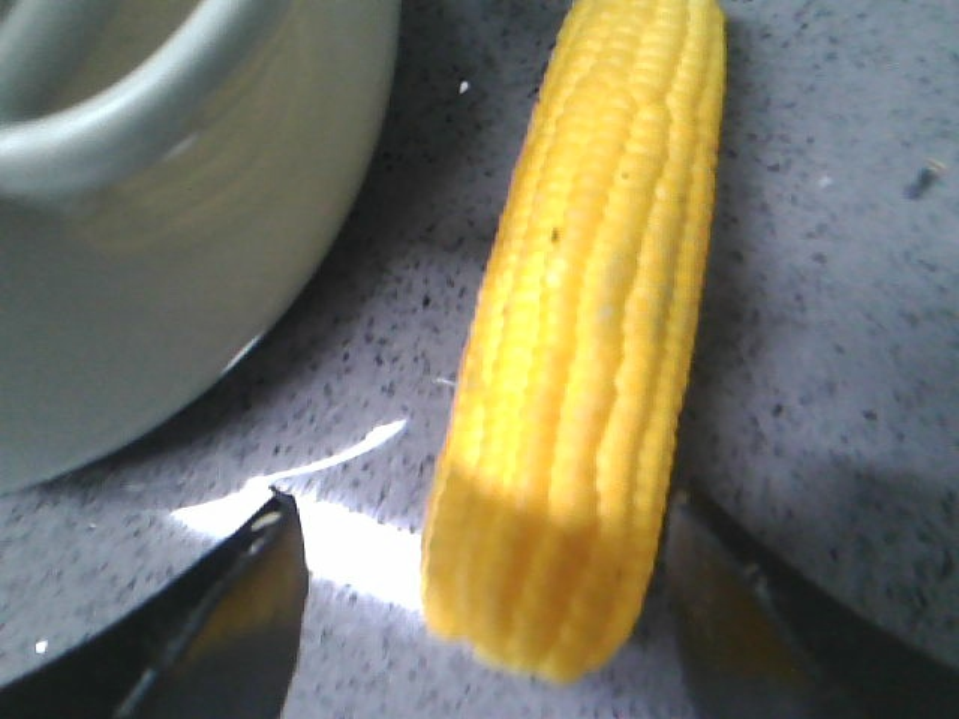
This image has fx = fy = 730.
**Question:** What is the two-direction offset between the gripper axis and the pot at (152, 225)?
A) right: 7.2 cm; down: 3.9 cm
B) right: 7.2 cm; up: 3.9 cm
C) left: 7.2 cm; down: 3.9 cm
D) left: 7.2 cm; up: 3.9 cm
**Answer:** D)

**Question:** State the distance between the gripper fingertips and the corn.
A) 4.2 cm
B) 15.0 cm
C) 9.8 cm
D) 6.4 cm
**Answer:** A)

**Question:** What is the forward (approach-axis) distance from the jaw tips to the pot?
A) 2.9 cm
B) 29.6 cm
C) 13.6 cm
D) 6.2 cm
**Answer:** D)

